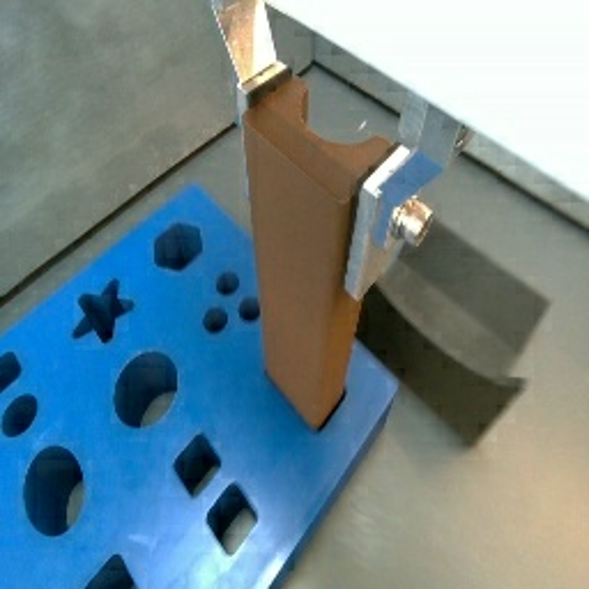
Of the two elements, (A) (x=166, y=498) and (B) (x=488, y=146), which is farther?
(B) (x=488, y=146)

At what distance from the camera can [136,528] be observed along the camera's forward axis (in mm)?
200

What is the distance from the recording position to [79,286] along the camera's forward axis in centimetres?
28.0

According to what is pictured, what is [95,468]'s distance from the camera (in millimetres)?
216

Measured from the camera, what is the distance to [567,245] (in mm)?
356

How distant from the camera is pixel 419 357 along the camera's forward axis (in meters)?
0.263

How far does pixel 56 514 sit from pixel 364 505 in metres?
0.207

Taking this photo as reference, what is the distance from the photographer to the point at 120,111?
37.9cm

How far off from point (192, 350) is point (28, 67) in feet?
0.842

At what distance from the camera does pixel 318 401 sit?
0.199m

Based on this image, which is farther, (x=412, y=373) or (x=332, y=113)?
(x=332, y=113)

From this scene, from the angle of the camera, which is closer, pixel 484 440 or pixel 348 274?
pixel 348 274

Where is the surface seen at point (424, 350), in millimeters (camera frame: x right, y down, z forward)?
(97, 29, 256)

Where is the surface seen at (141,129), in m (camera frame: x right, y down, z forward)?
(-0.162, -0.139, 0.397)

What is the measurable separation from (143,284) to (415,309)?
0.227 m

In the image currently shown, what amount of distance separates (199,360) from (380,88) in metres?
0.363

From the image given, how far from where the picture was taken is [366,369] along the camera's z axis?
243mm

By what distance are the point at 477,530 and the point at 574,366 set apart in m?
0.142

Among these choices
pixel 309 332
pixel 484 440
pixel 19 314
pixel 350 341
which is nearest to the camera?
pixel 309 332

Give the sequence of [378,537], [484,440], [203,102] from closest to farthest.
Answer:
[378,537], [484,440], [203,102]

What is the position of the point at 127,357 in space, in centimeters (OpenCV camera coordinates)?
(-11.1, 3.2, 25.0)

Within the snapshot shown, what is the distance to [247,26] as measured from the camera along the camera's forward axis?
0.416 feet

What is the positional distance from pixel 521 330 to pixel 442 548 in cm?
14.8
